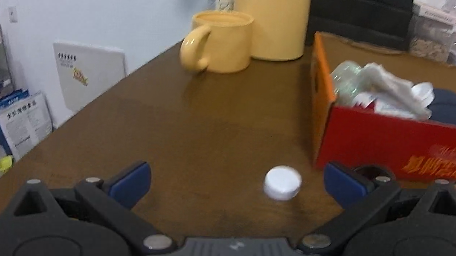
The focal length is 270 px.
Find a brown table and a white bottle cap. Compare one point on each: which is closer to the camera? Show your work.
Brown table: pixel (204, 116), depth: about 30.7 cm
White bottle cap: pixel (283, 183), depth: about 21.0 cm
Comparison: 21.0 < 30.7
Closer: white bottle cap
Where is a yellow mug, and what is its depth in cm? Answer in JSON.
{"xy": [221, 45], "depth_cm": 39.2}
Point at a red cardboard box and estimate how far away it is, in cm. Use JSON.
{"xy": [386, 141], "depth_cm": 20.5}
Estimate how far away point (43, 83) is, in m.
1.135
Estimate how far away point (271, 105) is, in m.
0.338
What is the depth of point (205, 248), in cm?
5.7
